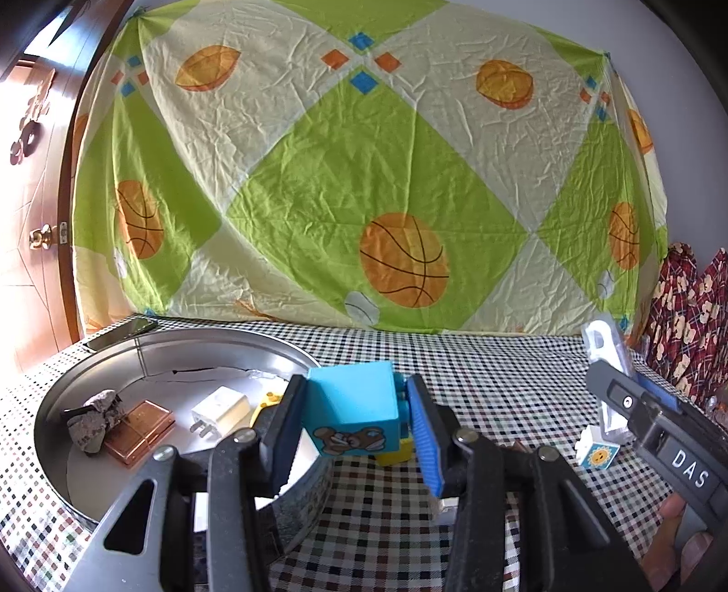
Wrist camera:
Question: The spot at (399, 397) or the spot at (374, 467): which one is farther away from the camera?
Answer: spot at (374, 467)

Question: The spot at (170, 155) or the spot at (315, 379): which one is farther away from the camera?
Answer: spot at (170, 155)

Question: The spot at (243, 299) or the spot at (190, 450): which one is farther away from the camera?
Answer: spot at (243, 299)

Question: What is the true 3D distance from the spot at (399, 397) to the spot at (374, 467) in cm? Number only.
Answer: 13.2

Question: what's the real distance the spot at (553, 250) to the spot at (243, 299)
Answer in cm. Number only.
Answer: 59.4

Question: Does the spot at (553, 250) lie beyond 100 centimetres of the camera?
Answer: Nope

